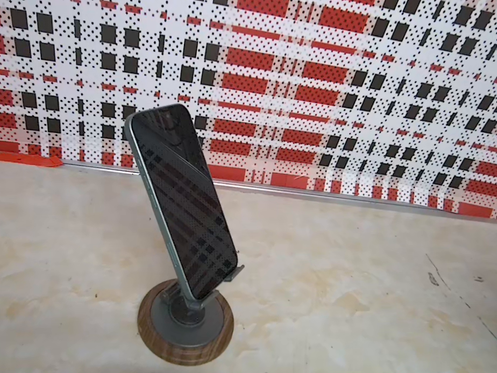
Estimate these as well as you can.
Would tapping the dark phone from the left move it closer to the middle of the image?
yes
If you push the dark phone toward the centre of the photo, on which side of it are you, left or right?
left
